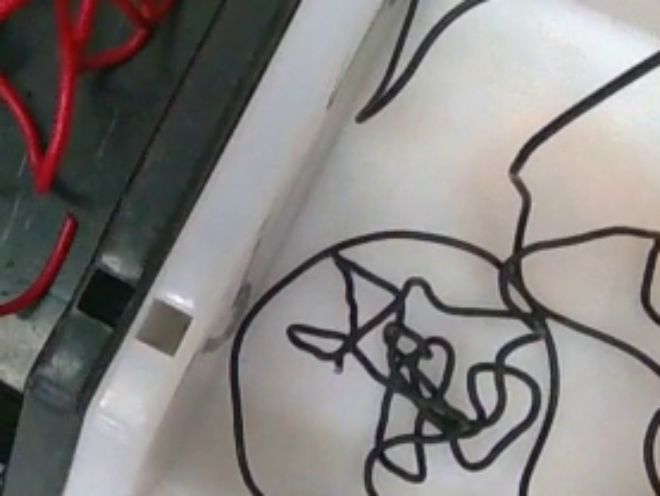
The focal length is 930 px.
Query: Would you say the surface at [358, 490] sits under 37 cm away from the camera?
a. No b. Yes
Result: b.
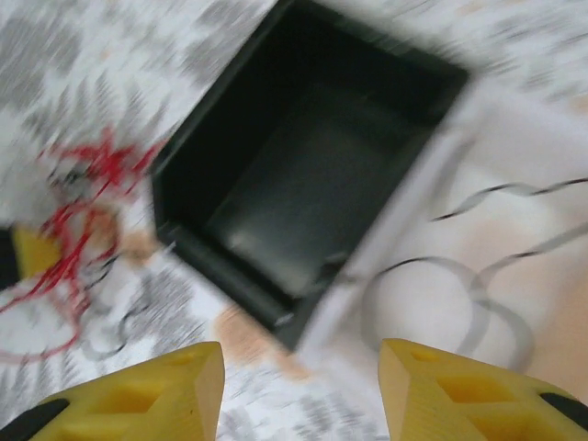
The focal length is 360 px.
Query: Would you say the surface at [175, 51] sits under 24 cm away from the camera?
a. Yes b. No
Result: b.
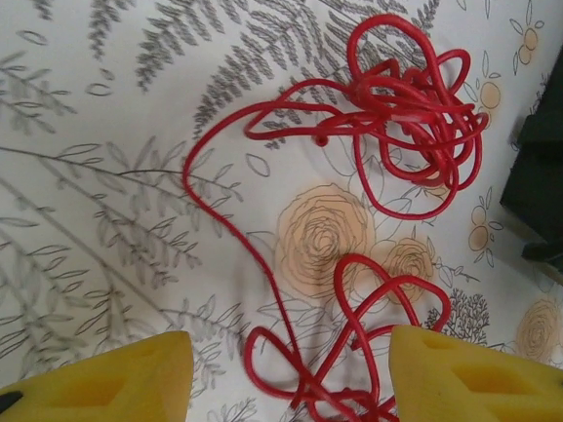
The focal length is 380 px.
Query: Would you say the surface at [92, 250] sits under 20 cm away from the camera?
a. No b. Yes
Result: b.
